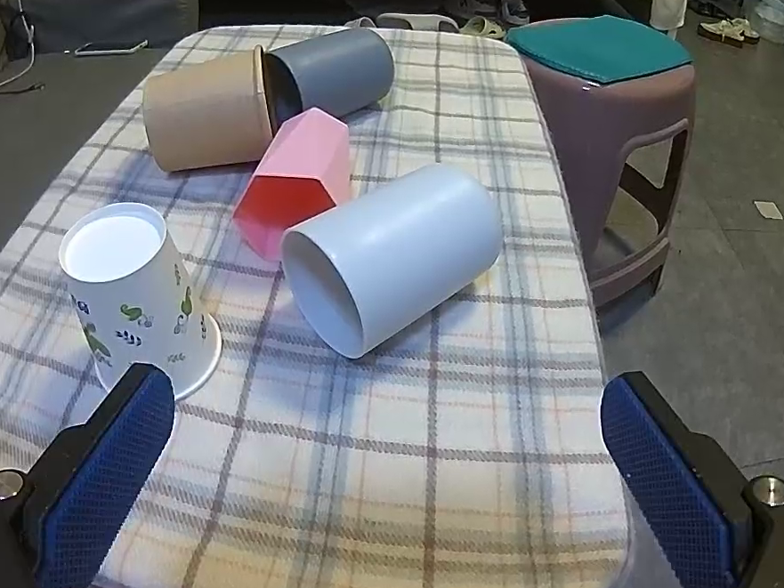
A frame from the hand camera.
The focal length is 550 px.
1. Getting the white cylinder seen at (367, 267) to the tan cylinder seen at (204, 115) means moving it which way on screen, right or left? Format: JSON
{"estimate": "left"}
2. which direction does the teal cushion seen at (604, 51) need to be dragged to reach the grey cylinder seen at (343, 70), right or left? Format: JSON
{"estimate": "left"}
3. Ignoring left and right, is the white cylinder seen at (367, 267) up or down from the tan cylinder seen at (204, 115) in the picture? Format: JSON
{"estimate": "down"}
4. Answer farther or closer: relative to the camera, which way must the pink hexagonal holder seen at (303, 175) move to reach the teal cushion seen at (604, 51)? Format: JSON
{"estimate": "farther"}
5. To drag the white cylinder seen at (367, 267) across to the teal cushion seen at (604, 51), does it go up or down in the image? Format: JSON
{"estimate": "up"}
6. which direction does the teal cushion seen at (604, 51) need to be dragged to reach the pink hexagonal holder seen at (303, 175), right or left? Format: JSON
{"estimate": "left"}
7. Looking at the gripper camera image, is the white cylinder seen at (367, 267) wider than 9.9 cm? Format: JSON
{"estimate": false}
